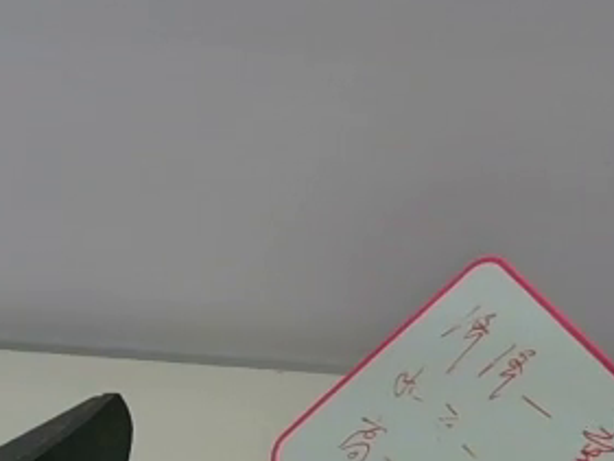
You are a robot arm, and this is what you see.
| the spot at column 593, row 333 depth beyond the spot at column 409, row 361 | 12 centimetres |
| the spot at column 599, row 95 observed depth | 73 centimetres |
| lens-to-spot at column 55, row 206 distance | 87 centimetres |
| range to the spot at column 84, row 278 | 91 centimetres |
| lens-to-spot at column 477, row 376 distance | 69 centimetres |
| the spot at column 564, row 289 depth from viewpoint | 84 centimetres |
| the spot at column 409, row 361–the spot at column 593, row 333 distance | 24 centimetres |
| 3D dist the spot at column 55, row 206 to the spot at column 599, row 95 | 53 centimetres |
